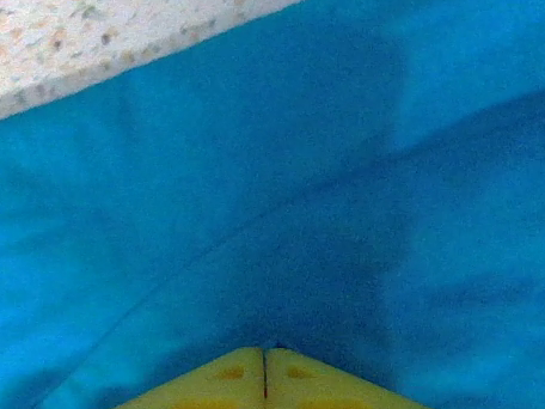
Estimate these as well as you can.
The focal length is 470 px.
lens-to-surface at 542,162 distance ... 9.1 centimetres.
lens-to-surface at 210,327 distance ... 10.6 centimetres.
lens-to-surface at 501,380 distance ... 9.7 centimetres.
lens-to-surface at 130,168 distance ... 10.5 centimetres.
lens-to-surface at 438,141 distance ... 9.5 centimetres.
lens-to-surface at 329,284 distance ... 10.1 centimetres.
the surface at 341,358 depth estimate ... 10.2 centimetres.
